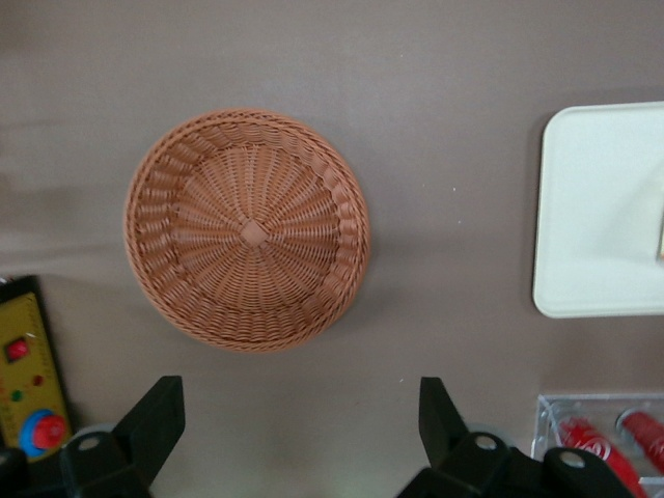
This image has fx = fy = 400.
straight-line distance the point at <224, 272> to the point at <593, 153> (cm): 48.6
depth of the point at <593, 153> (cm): 48.9
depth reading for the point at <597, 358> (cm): 55.4
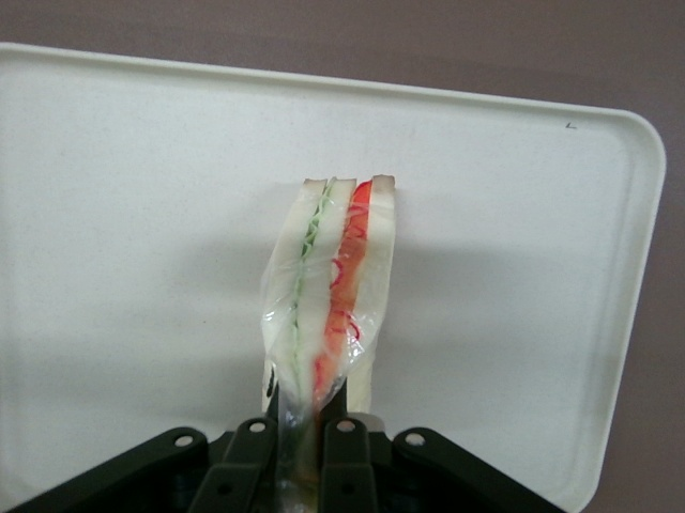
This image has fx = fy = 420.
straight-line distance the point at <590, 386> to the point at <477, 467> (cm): 20.8
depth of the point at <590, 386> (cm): 26.3
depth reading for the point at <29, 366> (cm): 23.2
